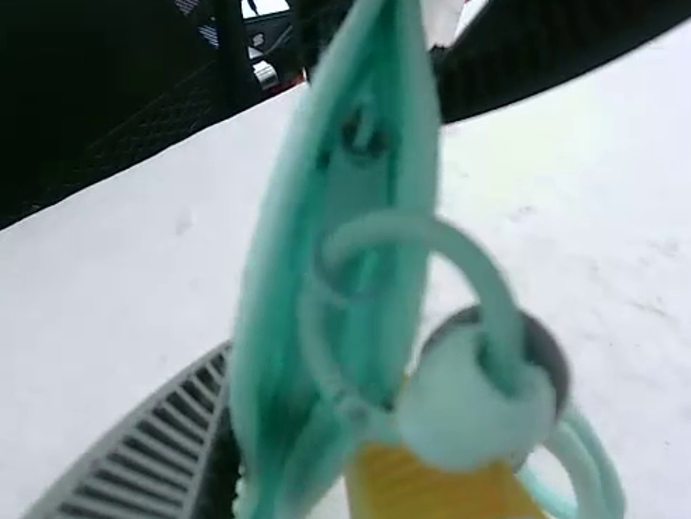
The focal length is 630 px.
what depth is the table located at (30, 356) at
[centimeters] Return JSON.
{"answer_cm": 38.5}
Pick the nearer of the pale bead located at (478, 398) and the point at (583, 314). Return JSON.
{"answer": "pale bead located at (478, 398)"}
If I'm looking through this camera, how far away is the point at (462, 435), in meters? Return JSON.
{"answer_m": 0.095}
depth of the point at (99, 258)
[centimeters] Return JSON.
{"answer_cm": 44.6}
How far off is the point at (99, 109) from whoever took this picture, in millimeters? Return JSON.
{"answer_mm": 738}
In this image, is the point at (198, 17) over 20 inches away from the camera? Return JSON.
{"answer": true}
